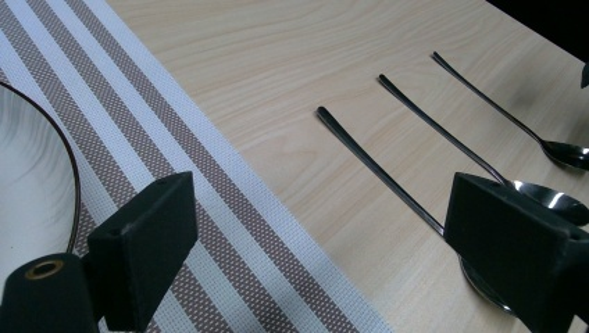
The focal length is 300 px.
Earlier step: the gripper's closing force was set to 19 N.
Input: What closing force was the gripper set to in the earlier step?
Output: The gripper's closing force was set to 19 N.
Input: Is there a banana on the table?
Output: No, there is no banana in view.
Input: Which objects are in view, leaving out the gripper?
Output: three spoons, a striped mat, a rimmed white dish, a wooden table
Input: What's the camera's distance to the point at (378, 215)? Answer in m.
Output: 0.188
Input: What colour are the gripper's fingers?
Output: black
